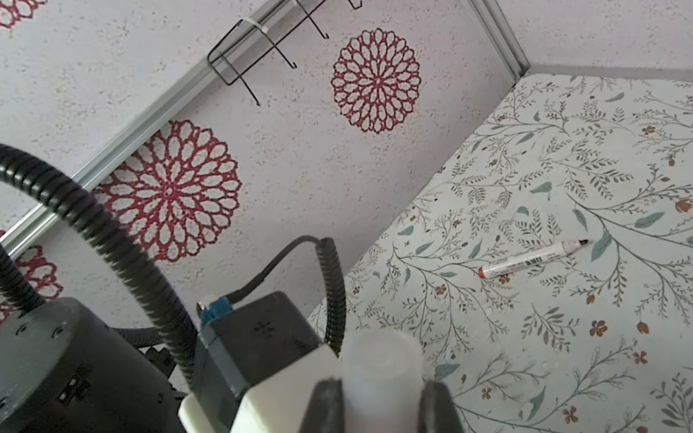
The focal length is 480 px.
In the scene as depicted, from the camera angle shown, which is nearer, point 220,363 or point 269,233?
point 220,363

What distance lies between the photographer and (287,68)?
2.432 ft

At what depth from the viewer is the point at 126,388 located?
215 mm

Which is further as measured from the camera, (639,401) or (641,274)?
(641,274)

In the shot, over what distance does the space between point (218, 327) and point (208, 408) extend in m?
0.03

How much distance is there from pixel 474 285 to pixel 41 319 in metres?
0.47

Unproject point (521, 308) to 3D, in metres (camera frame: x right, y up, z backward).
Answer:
(0.193, -0.091, -0.524)

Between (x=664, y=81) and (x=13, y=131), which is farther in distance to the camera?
(x=13, y=131)

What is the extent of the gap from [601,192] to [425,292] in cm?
24.9

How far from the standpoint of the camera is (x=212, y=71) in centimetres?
68.2

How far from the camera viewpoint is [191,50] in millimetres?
690

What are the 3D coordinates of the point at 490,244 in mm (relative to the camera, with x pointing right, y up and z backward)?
(188, -30, -613)

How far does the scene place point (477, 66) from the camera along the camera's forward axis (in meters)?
0.86

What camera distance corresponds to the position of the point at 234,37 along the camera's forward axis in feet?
2.22

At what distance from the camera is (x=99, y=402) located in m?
0.20

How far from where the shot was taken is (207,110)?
721 mm

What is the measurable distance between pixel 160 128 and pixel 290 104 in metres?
0.20
